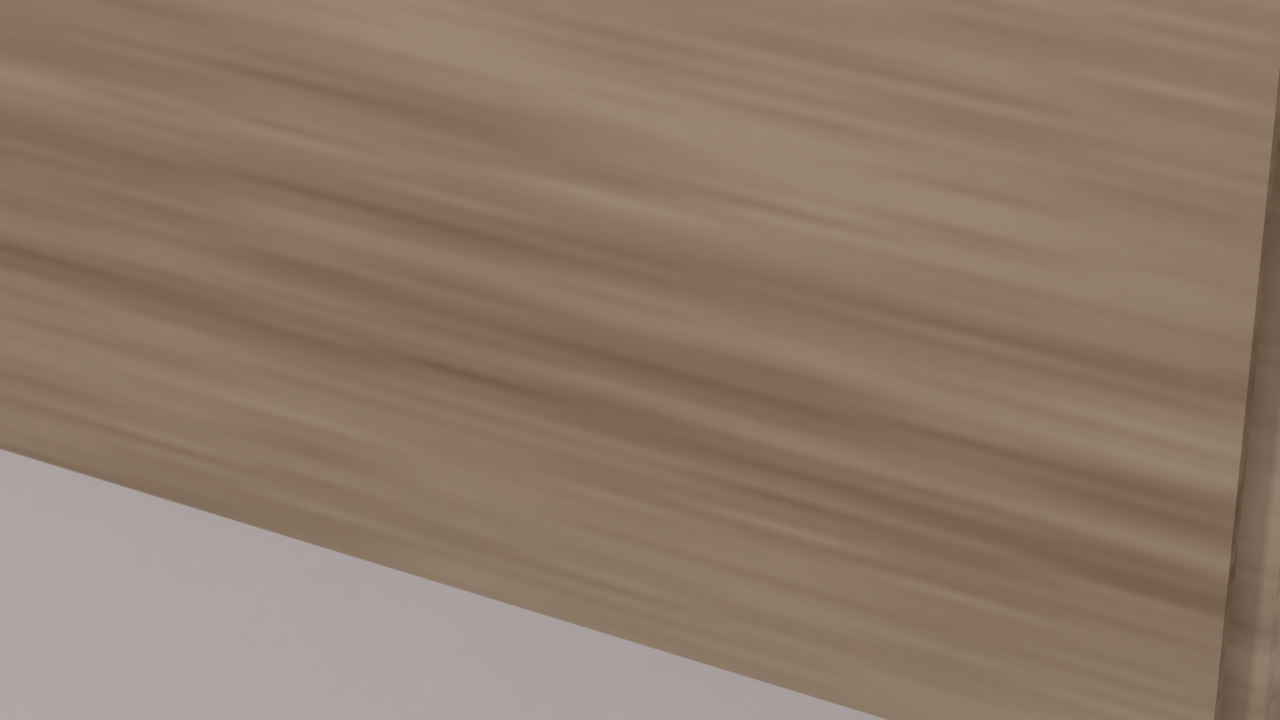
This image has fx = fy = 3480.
Camera-to-point at [159, 261] range? I need it in centimetres. No need to be exact. 64 cm
What's the camera depth reading for the point at [1273, 343]? I need it in centimetres. No need to be exact. 54 cm
How long would a straight line from the point at [85, 101] to the point at [159, 261] be? I need it in centimetres. No need to be exact. 3 cm
Tell me how far into the scene the point at [1039, 373] sits, measured from the camera. I need it in centimetres. No need to be exact. 56 cm
